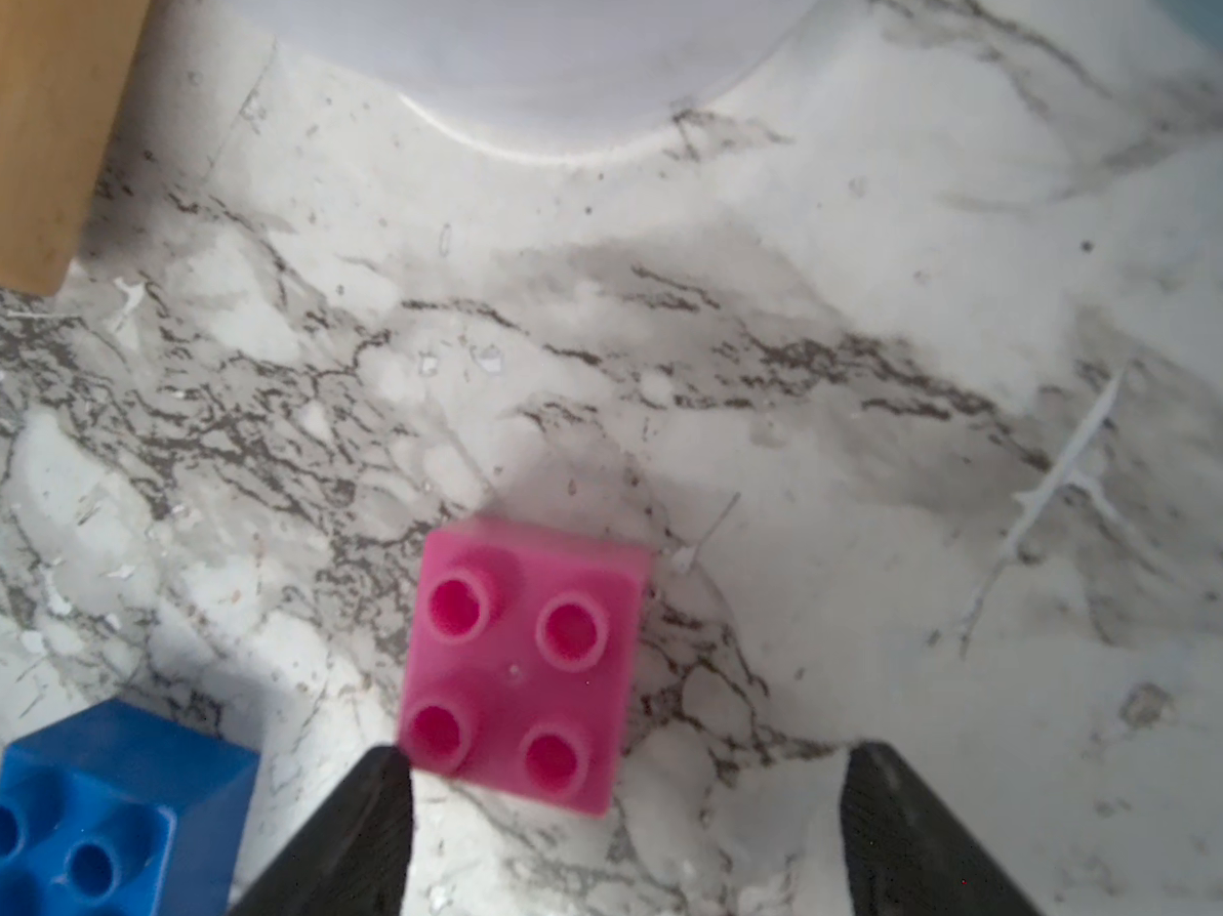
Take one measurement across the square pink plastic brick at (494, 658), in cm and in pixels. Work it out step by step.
Real span ≈ 3.1 cm
Opposite edges: (410, 645), (630, 680)
Apparent span = √((630 − 410)² + (680 − 645)²) = 223 px
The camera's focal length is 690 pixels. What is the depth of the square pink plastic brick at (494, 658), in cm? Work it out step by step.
Distance from the camera = focal length × real span / apparent span = 690 × 3.1 / 223 = 9.6 cm
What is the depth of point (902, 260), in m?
0.109
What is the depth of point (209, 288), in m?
0.126
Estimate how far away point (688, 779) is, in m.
0.111
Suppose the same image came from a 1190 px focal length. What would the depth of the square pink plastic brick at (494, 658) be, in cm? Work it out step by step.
Distance from the camera = focal length × real span / apparent span = 1190 × 3.1 / 223 = 16.5 cm
